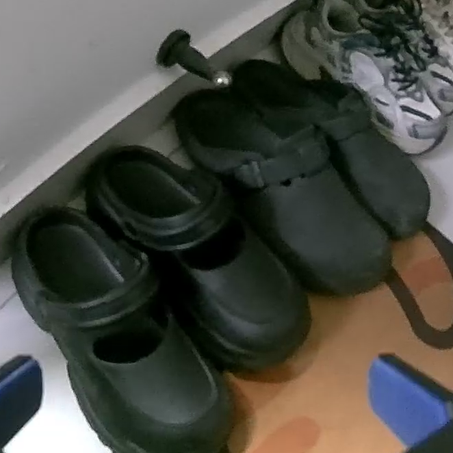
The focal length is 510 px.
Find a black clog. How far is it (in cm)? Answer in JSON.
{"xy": [241, 306], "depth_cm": 41.7}
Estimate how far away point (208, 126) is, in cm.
54.2
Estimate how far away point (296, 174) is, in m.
0.480
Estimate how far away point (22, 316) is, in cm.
43.8
